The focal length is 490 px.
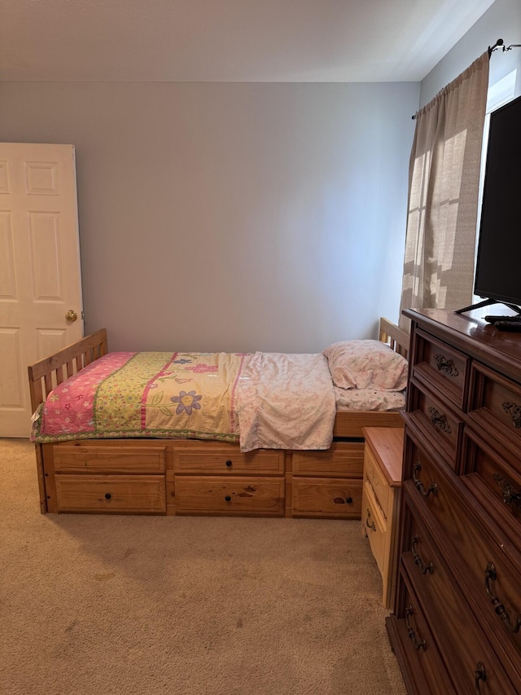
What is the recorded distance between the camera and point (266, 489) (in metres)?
2.58

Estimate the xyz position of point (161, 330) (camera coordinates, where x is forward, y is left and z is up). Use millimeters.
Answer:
(3637, 729, 126)

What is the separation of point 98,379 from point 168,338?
3.12 feet

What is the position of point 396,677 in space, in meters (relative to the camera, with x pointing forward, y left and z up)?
(1.63, -0.45, -1.09)

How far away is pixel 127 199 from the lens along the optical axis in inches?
137

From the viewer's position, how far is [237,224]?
350cm

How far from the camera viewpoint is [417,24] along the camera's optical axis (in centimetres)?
244

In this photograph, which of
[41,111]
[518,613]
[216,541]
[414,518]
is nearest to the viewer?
[518,613]

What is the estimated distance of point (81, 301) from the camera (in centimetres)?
348

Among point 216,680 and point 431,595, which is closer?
point 431,595

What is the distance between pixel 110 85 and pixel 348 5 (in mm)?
1780

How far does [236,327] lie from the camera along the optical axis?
3.62 metres

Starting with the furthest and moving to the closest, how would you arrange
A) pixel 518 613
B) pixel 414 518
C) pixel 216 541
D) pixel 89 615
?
pixel 216 541 > pixel 89 615 > pixel 414 518 > pixel 518 613

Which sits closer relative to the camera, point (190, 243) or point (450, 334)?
point (450, 334)

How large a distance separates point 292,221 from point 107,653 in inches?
108

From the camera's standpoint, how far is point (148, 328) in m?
3.63

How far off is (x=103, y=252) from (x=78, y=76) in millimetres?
1141

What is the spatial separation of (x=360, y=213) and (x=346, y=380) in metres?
1.37

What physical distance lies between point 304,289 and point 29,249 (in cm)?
194

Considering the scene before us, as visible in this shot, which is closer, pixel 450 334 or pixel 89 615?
pixel 450 334

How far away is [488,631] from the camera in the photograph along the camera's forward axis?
99 centimetres

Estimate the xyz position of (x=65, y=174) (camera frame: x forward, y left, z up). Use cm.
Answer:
(329, 130, 115)

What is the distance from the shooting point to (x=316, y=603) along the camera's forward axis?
77.6 inches
